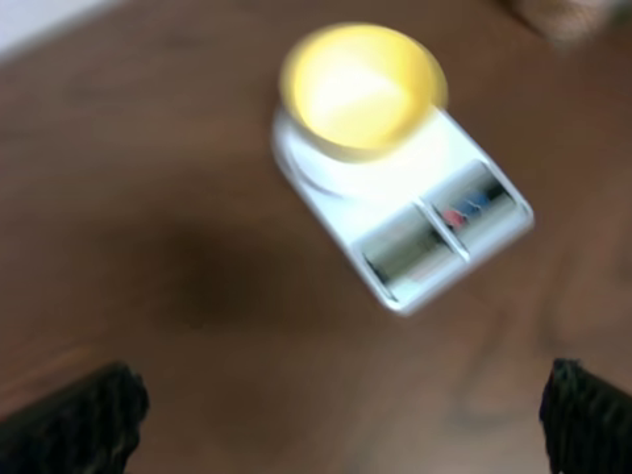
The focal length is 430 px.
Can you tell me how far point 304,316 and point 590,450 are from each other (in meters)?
0.28

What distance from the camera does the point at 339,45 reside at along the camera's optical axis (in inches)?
13.88

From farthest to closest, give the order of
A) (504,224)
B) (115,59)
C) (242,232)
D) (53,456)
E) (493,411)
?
(115,59) → (242,232) → (504,224) → (493,411) → (53,456)

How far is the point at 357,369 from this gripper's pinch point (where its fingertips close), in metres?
0.25

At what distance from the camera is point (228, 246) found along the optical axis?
14.85 inches

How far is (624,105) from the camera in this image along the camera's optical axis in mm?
400

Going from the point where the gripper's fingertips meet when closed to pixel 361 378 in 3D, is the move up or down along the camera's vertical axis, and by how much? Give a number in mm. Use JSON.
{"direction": "down", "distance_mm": 75}

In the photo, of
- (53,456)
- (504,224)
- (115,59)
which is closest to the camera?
(53,456)

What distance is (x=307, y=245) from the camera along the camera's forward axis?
372mm

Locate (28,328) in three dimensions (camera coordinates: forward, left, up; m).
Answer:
(0.366, 0.235, -0.075)

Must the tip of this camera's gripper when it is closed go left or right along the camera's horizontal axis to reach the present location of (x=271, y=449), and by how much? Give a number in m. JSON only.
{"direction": "left", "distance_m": 0.038}

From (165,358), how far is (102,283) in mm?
89

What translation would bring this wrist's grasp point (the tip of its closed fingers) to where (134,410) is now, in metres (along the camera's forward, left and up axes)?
(0.000, 0.045, -0.004)

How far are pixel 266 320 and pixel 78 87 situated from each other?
323 mm

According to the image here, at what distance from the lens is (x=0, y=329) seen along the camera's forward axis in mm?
368

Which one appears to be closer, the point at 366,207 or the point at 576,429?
the point at 576,429

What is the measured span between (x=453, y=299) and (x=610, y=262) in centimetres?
14.1

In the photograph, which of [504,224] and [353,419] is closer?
[353,419]

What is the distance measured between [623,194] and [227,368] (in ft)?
1.24

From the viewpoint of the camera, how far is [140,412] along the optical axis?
0.10 m

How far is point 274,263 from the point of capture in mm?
368

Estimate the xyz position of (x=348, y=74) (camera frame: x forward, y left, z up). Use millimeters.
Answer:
(367, -28, 140)

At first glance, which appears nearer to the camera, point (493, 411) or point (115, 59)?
point (493, 411)

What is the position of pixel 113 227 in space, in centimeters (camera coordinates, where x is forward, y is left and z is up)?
(39.4, 17.9, 0.9)

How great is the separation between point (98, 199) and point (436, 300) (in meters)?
0.32

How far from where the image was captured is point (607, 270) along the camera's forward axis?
34.2 centimetres

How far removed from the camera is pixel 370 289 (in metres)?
0.35
